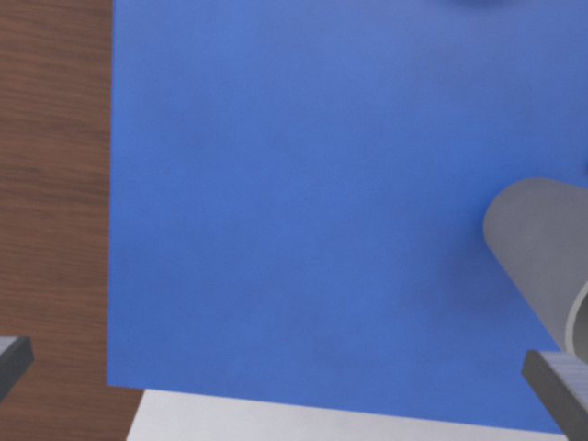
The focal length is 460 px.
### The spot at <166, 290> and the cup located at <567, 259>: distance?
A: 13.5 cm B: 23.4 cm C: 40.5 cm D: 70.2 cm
B

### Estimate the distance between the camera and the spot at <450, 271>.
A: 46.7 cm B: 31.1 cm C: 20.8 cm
B

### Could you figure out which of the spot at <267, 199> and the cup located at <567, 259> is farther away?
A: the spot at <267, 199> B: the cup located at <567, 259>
A

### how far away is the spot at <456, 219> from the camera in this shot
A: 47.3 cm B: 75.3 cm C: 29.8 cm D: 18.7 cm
C

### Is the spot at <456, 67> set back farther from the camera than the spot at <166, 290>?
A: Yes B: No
B

